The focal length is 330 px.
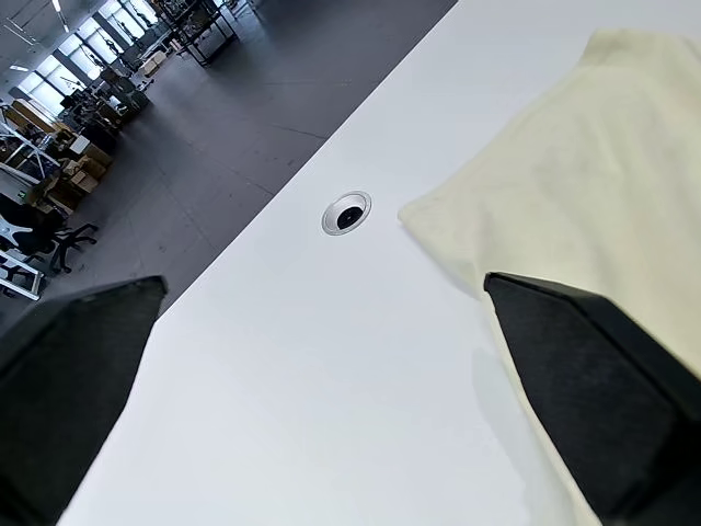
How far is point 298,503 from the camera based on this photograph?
0.23 metres

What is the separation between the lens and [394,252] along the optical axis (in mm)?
322

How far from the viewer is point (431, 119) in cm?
42.6

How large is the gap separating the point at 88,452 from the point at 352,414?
20.0 centimetres

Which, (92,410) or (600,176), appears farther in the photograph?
(600,176)

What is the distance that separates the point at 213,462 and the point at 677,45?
55.2cm

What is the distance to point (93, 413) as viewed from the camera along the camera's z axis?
0.07m

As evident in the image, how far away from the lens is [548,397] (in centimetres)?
7.4

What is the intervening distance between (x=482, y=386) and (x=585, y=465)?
156 millimetres

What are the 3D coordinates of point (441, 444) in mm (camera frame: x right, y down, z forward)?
(56, 101, 203)

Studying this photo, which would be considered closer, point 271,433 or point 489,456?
point 489,456

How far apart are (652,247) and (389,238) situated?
20.0cm

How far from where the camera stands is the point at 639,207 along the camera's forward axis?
222mm

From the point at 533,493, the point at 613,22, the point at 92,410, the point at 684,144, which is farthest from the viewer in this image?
the point at 613,22

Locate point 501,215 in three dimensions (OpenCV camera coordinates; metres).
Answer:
(0.127, -0.053, 0.279)

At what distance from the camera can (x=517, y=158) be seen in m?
0.31

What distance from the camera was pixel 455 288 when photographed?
262mm

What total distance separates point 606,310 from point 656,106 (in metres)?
0.31

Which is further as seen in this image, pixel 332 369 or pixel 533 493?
pixel 332 369

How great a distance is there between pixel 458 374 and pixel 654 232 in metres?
0.15

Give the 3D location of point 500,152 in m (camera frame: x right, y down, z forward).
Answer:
(0.147, -0.123, 0.324)

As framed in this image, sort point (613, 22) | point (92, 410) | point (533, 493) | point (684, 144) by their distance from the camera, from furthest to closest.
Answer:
point (613, 22) → point (684, 144) → point (533, 493) → point (92, 410)

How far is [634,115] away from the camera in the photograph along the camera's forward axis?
0.872ft
